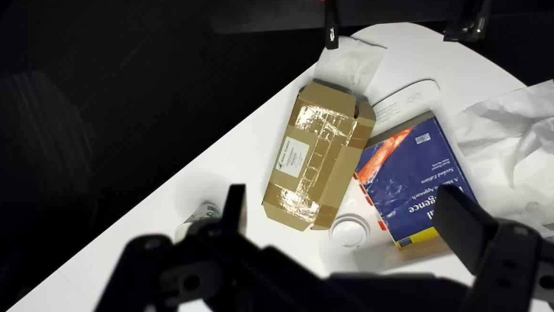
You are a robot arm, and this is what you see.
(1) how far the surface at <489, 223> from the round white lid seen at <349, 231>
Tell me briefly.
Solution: Roughly 0.69 m.
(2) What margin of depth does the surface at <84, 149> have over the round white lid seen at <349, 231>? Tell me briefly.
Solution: By about 0.99 m.
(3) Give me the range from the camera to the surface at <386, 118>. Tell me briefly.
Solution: Roughly 0.70 m.
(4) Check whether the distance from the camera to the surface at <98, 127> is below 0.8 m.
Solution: no
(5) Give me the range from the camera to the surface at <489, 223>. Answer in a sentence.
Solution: That's 0.13 m.
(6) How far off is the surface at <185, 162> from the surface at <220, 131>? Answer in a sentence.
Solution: I get 0.25 m.
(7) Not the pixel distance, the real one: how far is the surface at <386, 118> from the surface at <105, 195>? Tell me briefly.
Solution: Roughly 1.64 m.
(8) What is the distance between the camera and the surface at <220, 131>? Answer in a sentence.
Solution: I'd estimate 1.62 m.
